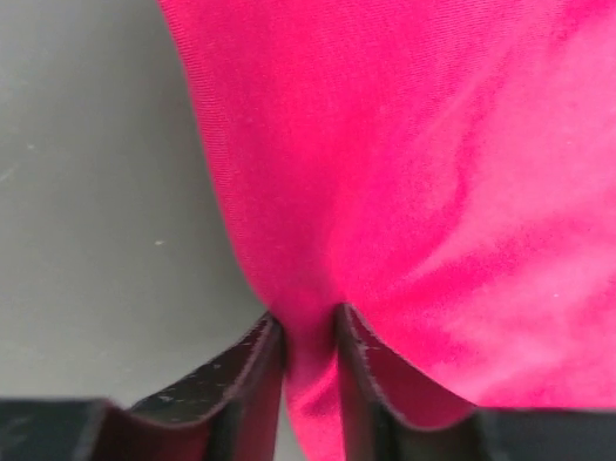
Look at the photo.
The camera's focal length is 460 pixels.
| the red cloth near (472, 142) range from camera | 138 mm |
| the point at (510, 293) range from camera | 157 mm |
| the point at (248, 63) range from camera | 111 mm |
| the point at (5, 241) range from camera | 116 mm |
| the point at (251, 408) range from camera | 70 mm |
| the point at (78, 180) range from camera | 117 mm |
